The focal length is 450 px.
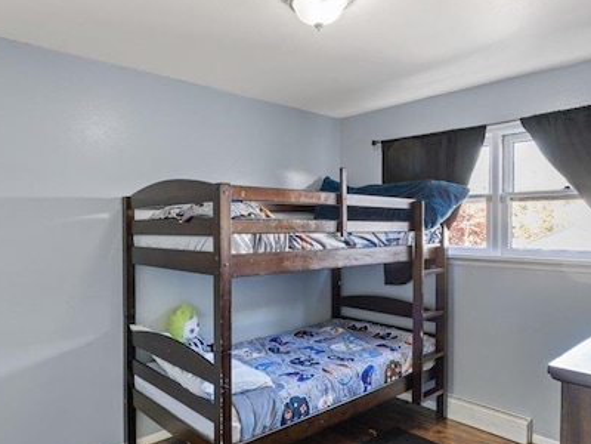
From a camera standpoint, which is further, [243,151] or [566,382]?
[243,151]

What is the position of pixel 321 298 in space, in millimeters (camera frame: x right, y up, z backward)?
(223, -673, -3851)

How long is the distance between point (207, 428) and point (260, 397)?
0.28 meters

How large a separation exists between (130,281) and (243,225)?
106 centimetres

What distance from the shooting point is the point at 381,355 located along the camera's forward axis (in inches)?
110

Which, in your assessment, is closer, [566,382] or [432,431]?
[566,382]

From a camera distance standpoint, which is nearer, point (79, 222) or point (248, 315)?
point (79, 222)

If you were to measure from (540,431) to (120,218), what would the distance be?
9.67ft

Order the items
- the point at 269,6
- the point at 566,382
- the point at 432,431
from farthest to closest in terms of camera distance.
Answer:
the point at 432,431
the point at 269,6
the point at 566,382

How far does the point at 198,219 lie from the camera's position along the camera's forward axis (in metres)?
2.05

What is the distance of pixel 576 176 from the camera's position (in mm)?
2697

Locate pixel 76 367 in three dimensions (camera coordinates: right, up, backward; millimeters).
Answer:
(-1263, -840, -2475)

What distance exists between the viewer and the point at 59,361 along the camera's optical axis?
2.42 metres

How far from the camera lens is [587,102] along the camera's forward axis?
106 inches

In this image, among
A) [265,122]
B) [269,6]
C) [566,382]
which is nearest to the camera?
[566,382]

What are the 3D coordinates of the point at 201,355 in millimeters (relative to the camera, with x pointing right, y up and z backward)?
(-431, -615, -1986)

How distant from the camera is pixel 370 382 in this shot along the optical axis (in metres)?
2.61

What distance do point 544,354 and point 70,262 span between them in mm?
2931

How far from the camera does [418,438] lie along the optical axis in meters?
2.79

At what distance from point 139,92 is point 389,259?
1.86m

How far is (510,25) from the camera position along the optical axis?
7.45 ft

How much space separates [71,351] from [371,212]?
2.09 metres

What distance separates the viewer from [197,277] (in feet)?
9.82
